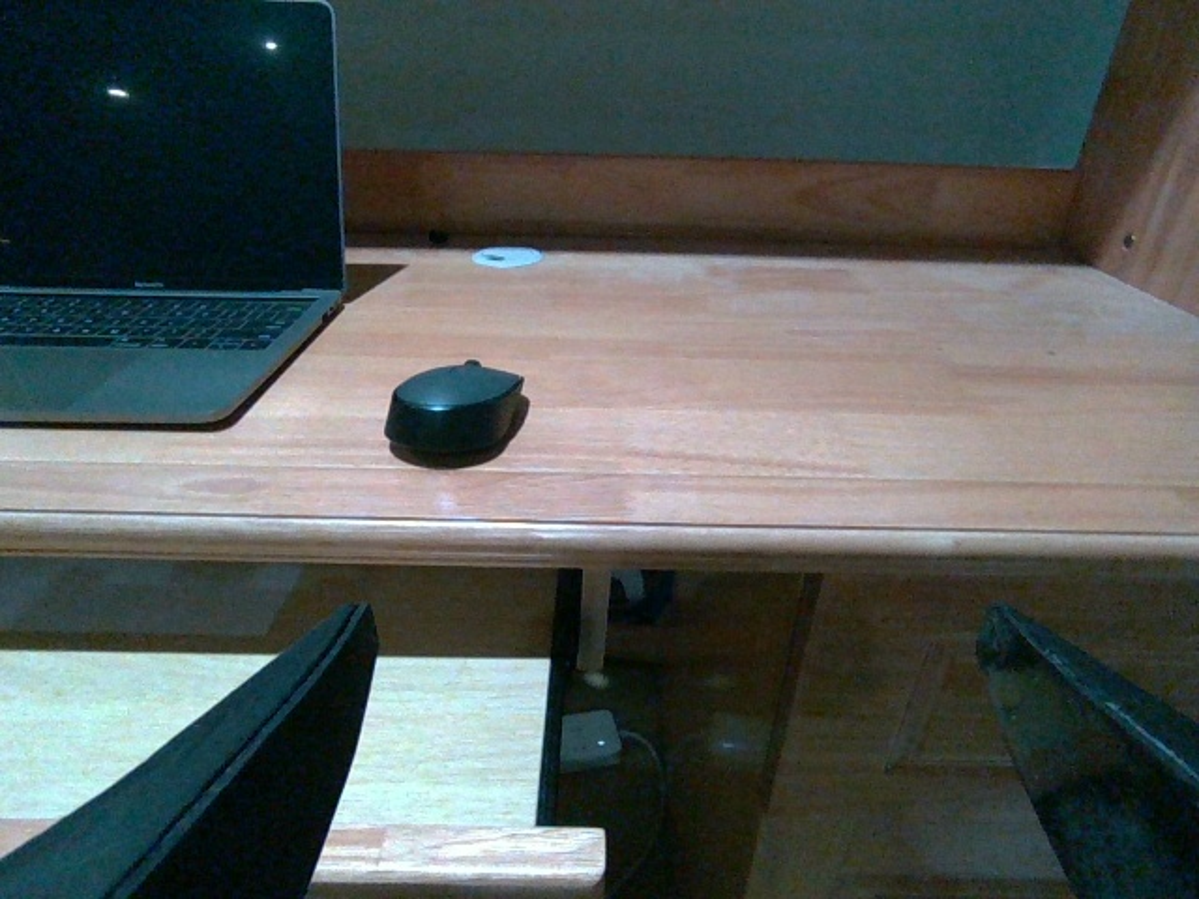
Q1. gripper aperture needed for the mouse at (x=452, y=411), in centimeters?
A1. About 6.4 cm

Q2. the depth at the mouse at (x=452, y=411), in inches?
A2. About 13.7 in

